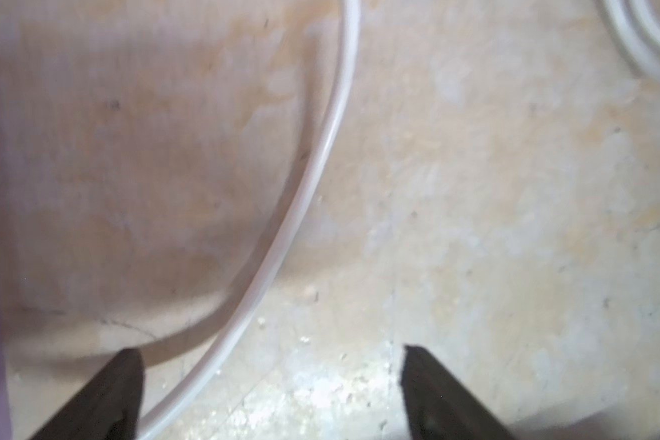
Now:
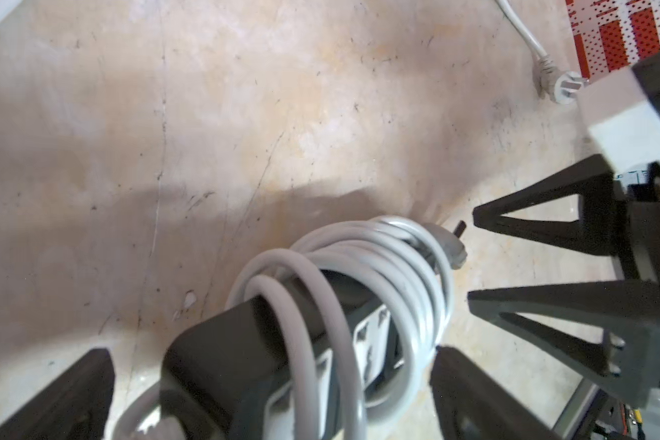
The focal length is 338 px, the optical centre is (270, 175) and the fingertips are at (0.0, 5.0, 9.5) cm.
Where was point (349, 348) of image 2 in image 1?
out of view
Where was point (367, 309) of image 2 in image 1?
out of view
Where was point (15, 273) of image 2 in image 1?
out of view
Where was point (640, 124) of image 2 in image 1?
out of view
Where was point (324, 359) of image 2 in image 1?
out of view
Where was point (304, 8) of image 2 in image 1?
[551, 187]
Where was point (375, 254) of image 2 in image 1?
out of view
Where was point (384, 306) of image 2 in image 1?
out of view
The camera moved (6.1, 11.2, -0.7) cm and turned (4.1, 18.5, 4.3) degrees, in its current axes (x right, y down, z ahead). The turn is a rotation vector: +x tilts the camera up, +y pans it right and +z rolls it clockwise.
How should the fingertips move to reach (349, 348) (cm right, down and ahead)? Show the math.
In image 1: out of view, so can't triangulate
Estimated depth ≈ 10.7 cm
Right of the camera ≈ 2.5 cm
Down from the camera ≈ 5.1 cm
From the fingertips = (right, down, depth) - fingertips = (2.5, 5.1, 10.7) - (0.0, 5.0, 9.5) = (2.5, 0.1, 1.2) cm
Between the fingers? maybe
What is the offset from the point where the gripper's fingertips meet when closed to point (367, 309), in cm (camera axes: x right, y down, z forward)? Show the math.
In image 1: out of view, so can't triangulate
Estimated depth ≈ 13.1 cm
Right of the camera ≈ 3.8 cm
Down from the camera ≈ 4.9 cm
From the fingertips = (right, down, depth) - fingertips = (3.8, 4.9, 13.1) - (0.0, 5.0, 9.5) = (3.8, -0.1, 3.6) cm
Between the fingers? no
